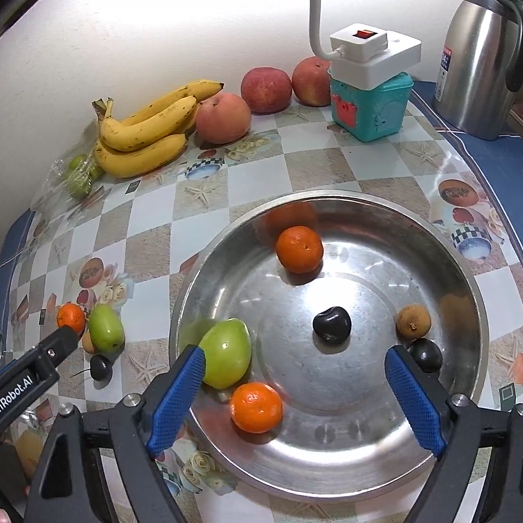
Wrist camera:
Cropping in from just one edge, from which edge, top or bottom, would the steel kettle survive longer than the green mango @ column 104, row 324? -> bottom
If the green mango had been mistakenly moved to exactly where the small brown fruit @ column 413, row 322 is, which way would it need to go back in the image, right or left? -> left
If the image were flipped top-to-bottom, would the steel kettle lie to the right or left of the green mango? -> right
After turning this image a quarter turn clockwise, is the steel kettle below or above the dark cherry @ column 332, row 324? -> below
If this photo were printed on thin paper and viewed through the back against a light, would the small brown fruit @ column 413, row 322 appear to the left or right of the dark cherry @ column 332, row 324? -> left
